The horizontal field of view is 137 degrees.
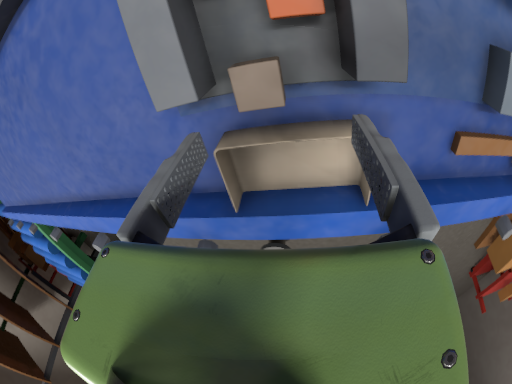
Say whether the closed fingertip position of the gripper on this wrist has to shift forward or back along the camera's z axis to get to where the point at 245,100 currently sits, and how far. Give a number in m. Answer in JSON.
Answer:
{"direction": "forward", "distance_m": 0.064}

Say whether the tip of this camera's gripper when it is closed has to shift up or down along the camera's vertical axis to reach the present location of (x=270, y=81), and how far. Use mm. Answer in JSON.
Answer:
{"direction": "up", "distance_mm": 68}

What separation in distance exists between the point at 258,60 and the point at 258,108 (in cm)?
5.1

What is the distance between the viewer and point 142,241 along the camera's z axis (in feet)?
0.265

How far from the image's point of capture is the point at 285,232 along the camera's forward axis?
331mm

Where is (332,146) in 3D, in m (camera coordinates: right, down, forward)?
(0.106, -0.063, 0.279)

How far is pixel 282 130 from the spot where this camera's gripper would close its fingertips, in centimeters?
11.8

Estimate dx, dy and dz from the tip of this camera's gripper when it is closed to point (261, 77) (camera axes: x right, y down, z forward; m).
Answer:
(-0.007, -0.072, 0.045)

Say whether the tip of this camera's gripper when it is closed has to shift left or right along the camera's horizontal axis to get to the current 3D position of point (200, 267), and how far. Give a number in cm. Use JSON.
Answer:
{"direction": "left", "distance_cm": 2.6}

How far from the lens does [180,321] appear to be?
0.039 metres

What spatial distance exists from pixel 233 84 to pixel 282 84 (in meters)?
0.049

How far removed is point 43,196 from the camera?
52.0cm

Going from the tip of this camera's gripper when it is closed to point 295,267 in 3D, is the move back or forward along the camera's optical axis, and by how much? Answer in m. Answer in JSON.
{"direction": "back", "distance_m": 0.096}

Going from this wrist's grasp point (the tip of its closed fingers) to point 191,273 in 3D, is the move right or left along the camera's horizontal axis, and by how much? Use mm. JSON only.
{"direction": "left", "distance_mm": 29}

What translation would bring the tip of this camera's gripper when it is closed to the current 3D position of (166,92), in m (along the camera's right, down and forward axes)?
(-0.097, -0.055, 0.034)

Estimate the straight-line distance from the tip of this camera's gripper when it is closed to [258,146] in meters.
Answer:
0.158

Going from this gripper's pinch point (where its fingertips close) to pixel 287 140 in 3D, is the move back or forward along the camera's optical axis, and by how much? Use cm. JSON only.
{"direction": "forward", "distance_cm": 9.1}

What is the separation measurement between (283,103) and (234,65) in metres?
0.064

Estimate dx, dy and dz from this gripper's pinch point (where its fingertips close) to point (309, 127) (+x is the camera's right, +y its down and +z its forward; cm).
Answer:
(5.2, -3.9, 10.4)

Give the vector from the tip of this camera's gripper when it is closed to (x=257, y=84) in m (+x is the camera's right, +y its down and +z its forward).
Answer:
(-0.011, -0.066, 0.051)
